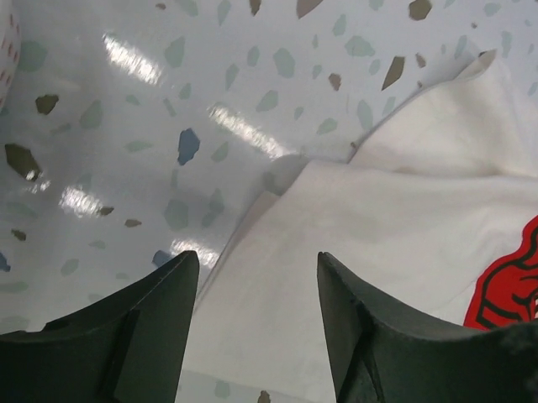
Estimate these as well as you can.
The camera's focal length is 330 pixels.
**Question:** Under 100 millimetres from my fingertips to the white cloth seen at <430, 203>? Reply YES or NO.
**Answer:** NO

